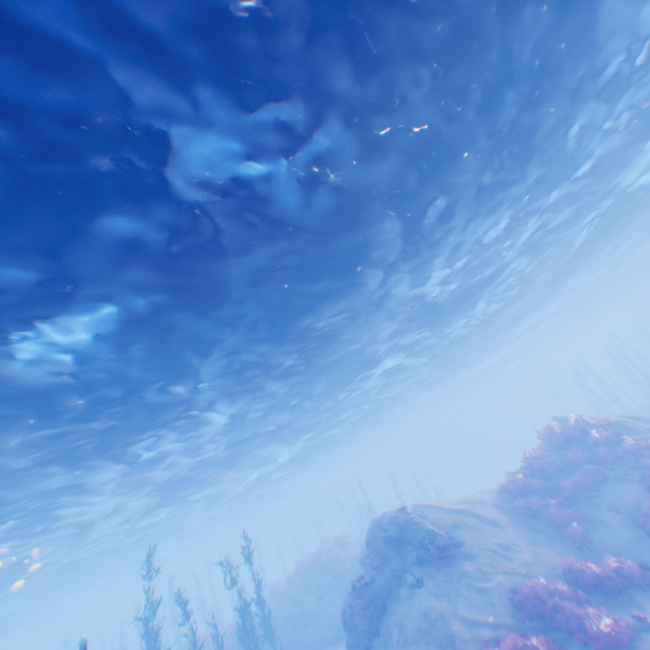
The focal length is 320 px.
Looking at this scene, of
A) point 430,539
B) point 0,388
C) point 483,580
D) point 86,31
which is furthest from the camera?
point 430,539

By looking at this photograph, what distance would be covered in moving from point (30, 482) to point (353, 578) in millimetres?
20179

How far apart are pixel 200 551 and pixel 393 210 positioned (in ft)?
268

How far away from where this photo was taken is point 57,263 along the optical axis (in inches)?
287

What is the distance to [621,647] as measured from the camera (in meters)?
8.05

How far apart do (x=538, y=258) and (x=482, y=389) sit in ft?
171

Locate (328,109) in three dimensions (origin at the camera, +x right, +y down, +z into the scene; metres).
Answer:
(0.08, -4.84, 7.29)

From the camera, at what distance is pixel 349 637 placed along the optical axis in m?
14.1

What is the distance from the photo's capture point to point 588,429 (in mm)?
15945

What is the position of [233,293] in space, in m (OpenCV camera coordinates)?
(-3.00, -1.04, 10.59)

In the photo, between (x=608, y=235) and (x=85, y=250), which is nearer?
(x=85, y=250)

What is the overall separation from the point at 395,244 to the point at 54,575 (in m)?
40.2

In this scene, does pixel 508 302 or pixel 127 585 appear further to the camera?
pixel 127 585

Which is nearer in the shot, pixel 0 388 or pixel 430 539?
pixel 0 388

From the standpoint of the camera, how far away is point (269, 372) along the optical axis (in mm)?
16328

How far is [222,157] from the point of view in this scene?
7090 mm

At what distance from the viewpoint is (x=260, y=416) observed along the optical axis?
68.1ft

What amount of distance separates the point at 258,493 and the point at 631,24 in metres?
48.9

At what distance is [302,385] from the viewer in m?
19.7

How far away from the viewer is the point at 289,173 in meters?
8.11

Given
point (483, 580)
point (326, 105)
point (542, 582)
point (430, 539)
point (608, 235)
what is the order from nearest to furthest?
point (326, 105)
point (542, 582)
point (483, 580)
point (430, 539)
point (608, 235)

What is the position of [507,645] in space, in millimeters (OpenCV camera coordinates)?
(4759, 8365, 8484)

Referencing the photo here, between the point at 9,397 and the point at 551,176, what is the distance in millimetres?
21286
